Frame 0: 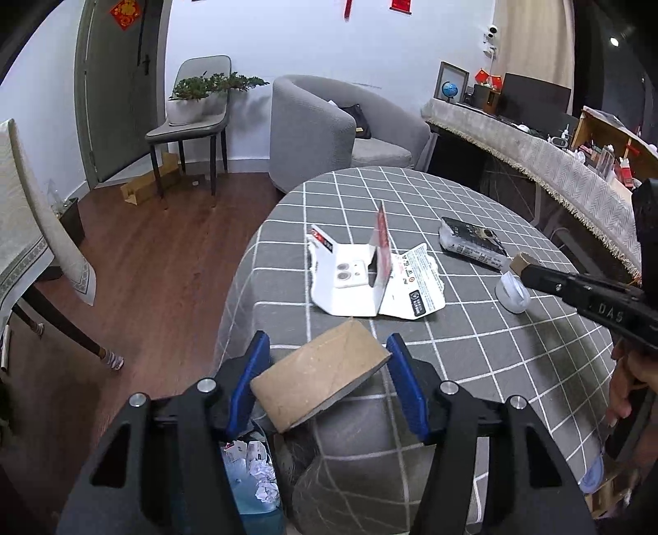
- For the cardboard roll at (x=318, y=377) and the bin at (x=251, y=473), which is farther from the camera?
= bin
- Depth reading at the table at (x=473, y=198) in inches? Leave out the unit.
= 14.7
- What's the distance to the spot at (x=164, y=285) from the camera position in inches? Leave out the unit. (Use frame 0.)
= 31.2
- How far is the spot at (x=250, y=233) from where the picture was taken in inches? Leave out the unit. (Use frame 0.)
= 42.1
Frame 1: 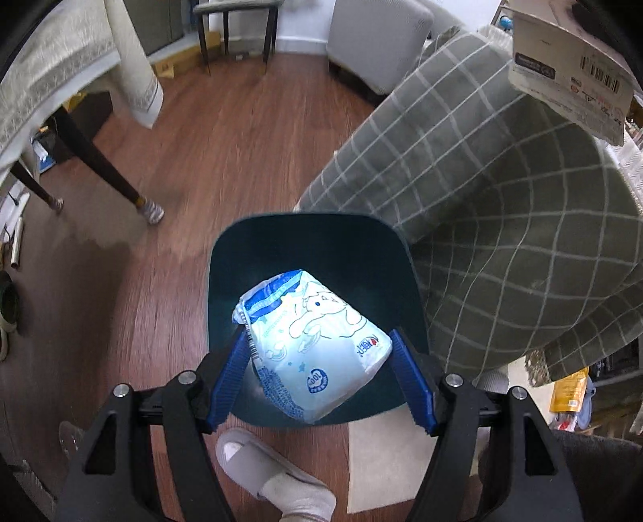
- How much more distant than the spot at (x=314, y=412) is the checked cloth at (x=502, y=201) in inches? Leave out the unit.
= 3.5
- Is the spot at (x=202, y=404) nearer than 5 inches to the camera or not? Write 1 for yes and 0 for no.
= 1
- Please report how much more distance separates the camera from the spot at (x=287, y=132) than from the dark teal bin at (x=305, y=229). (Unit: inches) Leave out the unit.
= 17.5
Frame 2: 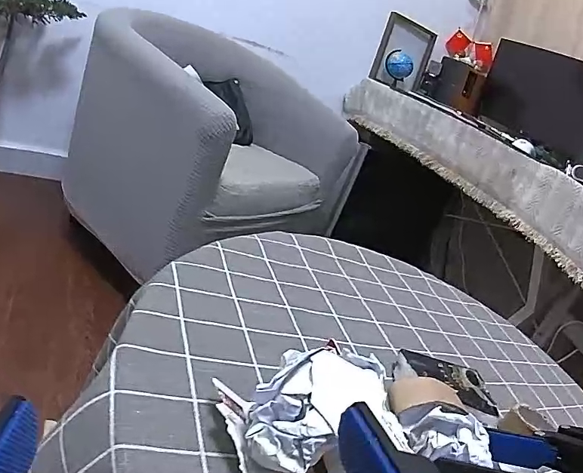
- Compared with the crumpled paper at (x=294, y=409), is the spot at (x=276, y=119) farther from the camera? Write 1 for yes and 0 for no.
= 1
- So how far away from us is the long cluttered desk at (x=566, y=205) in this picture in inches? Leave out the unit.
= 37.5
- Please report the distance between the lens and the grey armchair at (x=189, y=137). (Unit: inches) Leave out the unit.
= 34.1
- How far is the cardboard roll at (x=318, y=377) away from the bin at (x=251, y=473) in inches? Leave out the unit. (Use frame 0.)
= 21.6
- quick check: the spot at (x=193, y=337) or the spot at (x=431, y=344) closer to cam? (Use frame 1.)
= spot at (x=431, y=344)
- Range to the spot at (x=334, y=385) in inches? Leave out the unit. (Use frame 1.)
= 3.8
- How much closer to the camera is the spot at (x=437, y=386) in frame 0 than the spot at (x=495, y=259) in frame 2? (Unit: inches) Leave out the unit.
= 59.0
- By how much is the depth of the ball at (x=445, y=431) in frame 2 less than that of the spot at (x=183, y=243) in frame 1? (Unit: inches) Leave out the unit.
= 12.6
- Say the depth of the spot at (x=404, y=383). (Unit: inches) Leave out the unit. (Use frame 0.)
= 3.4
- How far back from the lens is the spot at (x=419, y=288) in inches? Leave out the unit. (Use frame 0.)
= 7.1
